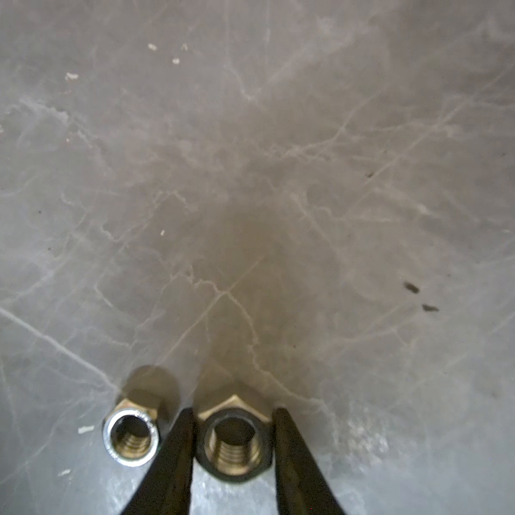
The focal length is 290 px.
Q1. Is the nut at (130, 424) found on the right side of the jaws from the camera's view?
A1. no

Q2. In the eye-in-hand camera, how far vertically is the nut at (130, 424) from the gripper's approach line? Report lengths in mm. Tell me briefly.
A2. Should be 5 mm down.

